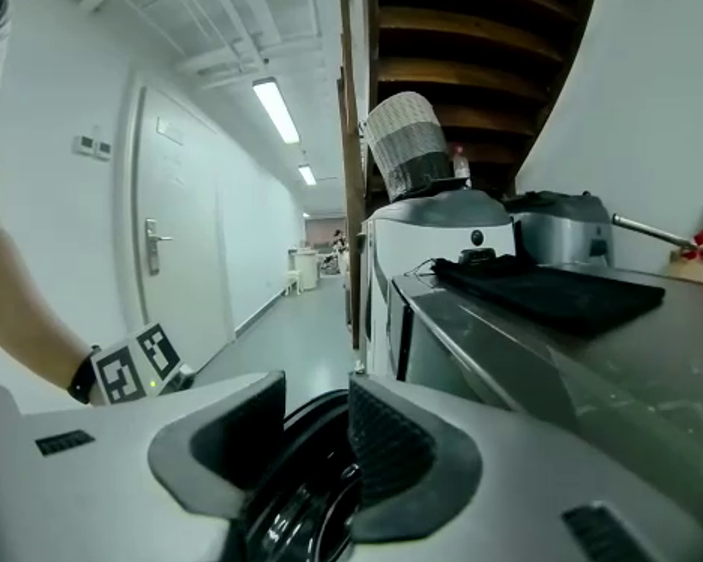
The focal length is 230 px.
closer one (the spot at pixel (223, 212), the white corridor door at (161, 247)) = white corridor door at (161, 247)
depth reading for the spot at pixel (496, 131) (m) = 1.3
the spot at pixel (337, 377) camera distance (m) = 1.6
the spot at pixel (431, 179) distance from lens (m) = 0.9
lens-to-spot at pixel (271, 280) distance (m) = 3.3
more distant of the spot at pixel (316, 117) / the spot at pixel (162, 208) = spot at pixel (316, 117)
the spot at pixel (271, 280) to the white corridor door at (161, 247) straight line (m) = 2.2
